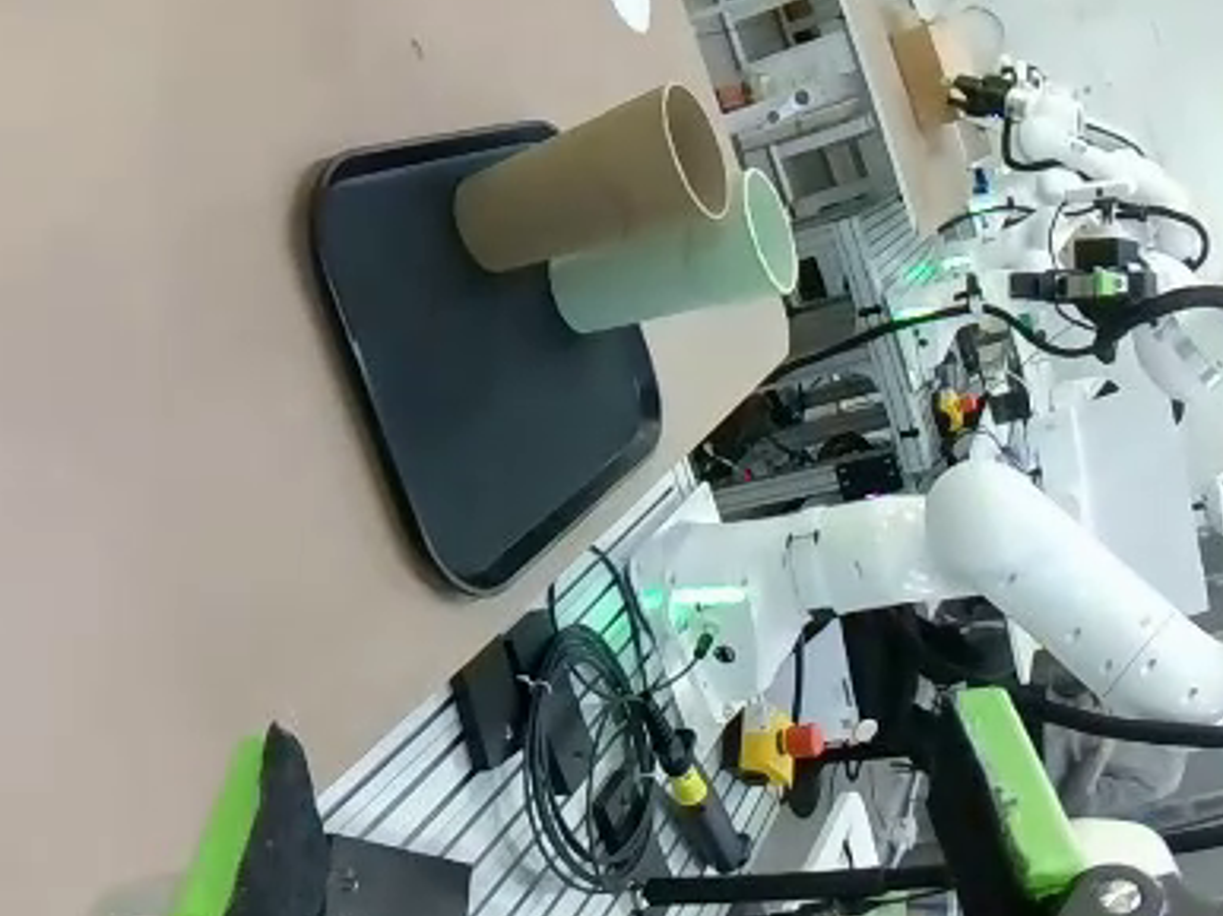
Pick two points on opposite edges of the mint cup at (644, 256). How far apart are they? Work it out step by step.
Real span ≈ 17.8 cm
Edge pixels: (549, 276), (791, 228)
Span in pixels = √((791 − 549)² + (276 − 228)²) = 247 px
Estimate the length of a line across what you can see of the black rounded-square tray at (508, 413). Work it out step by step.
Real span ≈ 26.3 cm
Edge pixels: (413, 142), (562, 530)
Span in pixels = √((562 − 413)² + (530 − 142)²) = 416 px
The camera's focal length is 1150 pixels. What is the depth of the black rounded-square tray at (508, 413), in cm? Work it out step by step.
Distance = focal length × real span ÷ span in pixels = 1150 × 26.3 ÷ 416 = 72.7 cm
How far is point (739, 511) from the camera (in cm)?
275.6
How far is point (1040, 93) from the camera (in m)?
2.421
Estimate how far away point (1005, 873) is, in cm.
9.8
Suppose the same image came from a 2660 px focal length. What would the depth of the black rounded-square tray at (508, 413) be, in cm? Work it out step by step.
Distance = focal length × real span ÷ span in pixels = 2660 × 26.3 ÷ 416 = 168.2 cm
